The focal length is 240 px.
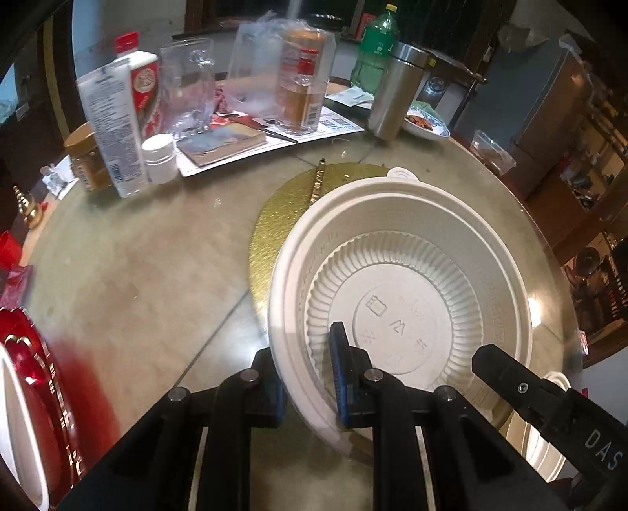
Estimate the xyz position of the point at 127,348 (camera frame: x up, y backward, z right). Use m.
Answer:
(-0.074, -0.161, -0.165)

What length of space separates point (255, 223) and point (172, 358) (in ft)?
0.49

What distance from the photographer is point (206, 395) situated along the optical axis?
0.07 metres

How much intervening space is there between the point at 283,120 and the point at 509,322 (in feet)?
1.19

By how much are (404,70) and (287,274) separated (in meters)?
0.39

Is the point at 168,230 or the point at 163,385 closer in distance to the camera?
the point at 163,385

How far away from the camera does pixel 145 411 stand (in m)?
0.14

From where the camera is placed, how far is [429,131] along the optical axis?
1.315 feet

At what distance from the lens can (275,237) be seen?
22.6cm

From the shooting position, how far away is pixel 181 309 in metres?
0.19

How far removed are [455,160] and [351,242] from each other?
20.06 inches

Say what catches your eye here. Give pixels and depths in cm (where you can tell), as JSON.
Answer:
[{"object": "steel flask", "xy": [396, 94], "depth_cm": 30.9}, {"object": "red dish", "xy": [28, 374]}, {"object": "shallow white plastic bowl", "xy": [412, 283], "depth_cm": 14.5}]

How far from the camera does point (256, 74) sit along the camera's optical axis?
0.26m

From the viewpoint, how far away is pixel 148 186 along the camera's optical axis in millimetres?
225

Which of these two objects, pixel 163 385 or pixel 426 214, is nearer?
pixel 426 214

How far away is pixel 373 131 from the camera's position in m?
0.38

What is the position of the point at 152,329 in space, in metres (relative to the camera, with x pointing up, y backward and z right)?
(-0.057, -0.177, -0.142)

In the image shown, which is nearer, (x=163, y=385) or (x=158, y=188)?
(x=163, y=385)
